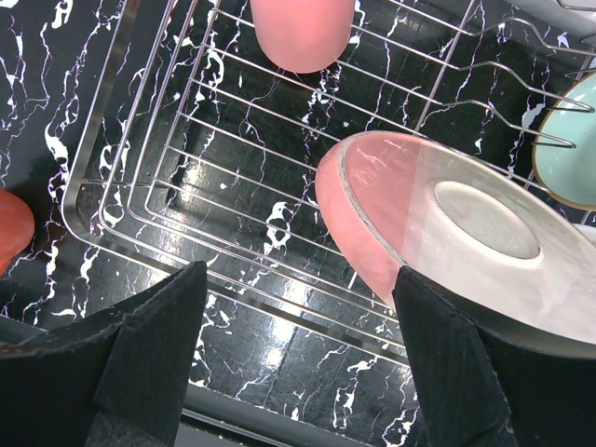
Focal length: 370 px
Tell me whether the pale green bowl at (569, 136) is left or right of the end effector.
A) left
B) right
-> B
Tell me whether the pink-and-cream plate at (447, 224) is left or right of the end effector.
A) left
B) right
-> B
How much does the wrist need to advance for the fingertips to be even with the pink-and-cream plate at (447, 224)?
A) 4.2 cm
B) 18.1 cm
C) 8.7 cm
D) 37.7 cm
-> A
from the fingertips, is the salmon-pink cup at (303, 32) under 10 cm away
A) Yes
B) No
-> B
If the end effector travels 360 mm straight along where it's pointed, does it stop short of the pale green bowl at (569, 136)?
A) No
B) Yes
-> A
